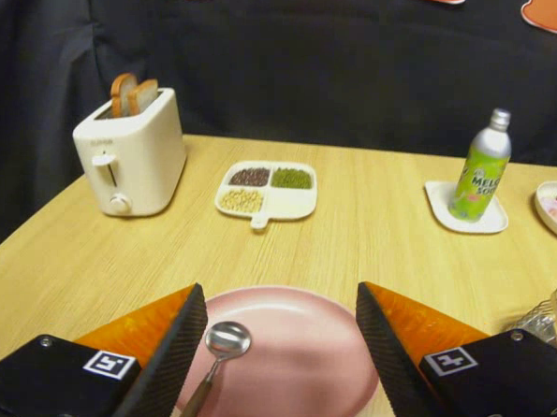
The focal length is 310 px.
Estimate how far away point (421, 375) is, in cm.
6.2
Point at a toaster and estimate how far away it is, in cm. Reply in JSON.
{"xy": [131, 157], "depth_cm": 38.4}
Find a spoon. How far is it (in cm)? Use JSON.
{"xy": [211, 377], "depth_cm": 21.4}
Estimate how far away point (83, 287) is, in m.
0.306
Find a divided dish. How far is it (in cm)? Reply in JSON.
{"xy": [268, 192], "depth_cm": 50.2}
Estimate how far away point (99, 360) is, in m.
0.061
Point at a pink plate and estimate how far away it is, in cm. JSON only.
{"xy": [298, 377], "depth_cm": 22.1}
